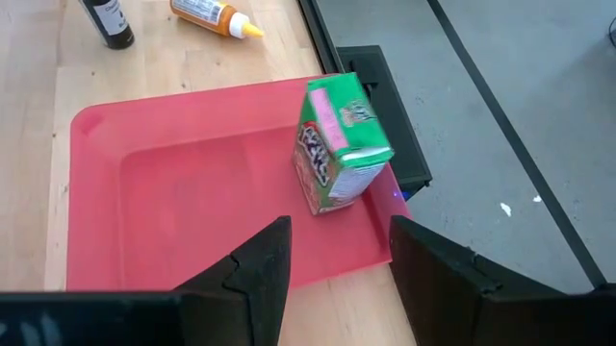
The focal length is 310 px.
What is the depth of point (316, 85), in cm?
23.1
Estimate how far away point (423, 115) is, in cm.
149.9
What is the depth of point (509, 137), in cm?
150.8
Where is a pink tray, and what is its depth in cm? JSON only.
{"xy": [185, 182], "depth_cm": 31.5}
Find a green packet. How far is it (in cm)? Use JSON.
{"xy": [343, 153], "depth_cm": 20.8}
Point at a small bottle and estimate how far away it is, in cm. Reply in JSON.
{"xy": [213, 19], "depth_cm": 37.3}
